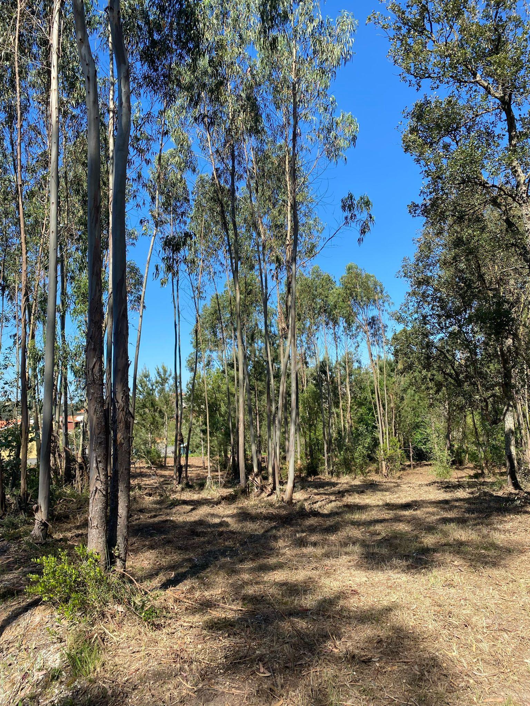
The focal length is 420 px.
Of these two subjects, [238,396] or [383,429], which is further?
[383,429]

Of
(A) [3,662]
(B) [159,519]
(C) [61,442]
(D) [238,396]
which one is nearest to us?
(A) [3,662]

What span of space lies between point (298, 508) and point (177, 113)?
10257 millimetres

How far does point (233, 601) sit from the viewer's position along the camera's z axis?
4125mm

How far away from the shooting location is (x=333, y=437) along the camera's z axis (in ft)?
61.4

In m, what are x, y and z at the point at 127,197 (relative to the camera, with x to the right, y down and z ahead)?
(-3.62, -4.12, 11.00)

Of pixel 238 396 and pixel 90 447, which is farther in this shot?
pixel 238 396

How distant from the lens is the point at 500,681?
272cm

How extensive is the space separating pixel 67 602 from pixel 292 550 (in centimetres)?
324

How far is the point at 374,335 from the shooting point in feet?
61.5

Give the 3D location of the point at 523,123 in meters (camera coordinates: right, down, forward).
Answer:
(4.15, -3.69, 6.71)

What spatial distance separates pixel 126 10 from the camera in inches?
292

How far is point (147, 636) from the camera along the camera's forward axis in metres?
3.31

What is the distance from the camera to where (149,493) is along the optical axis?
36.4 feet

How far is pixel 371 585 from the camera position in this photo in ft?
14.5

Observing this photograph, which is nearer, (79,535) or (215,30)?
(79,535)

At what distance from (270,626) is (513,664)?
1805 mm

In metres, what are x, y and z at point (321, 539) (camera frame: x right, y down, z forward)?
(0.87, 2.90, 6.47)

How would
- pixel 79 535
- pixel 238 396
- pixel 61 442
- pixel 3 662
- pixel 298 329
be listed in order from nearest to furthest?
1. pixel 3 662
2. pixel 79 535
3. pixel 61 442
4. pixel 238 396
5. pixel 298 329

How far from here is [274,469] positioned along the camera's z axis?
9.85 meters

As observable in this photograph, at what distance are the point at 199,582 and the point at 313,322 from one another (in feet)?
49.4

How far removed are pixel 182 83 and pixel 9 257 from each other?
640cm

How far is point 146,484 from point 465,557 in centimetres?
1070
